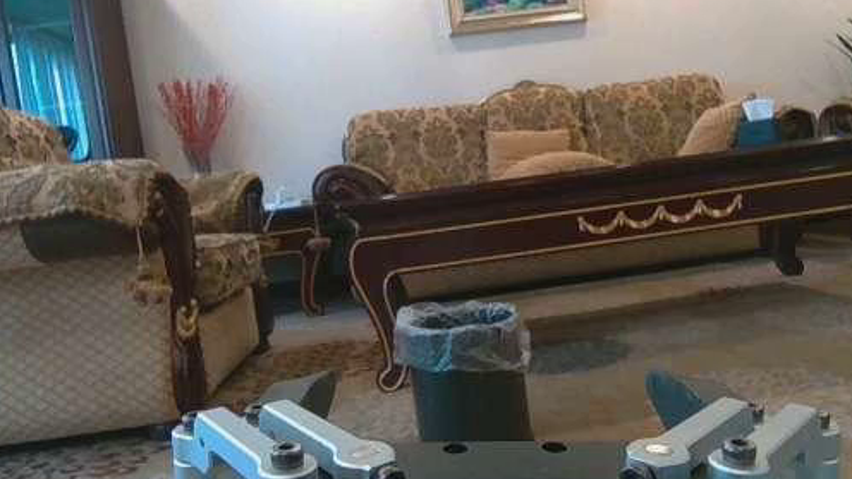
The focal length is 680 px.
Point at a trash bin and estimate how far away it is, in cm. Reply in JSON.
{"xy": [464, 352], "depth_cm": 120.2}
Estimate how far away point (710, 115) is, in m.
3.399
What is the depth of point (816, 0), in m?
4.005
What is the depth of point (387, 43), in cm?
388.2
